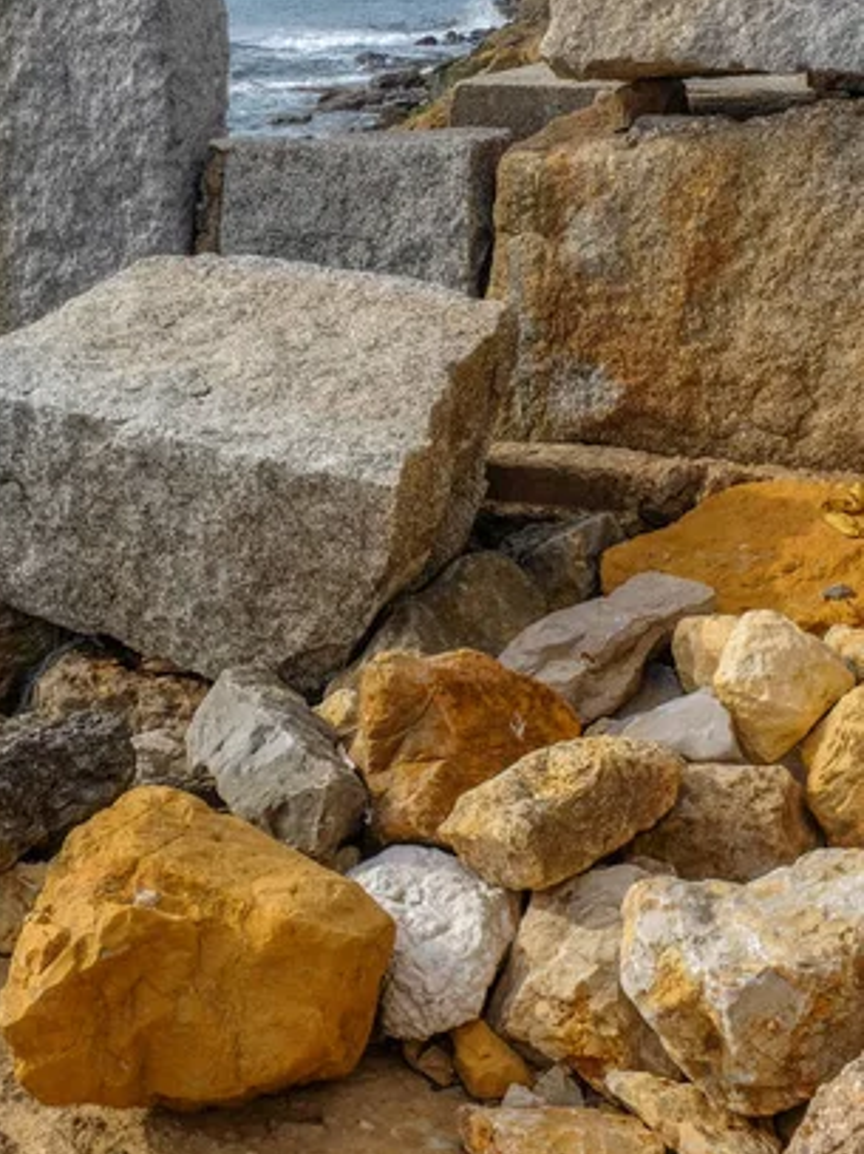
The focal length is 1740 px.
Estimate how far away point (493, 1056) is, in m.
2.43
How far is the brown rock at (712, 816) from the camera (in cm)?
266.2
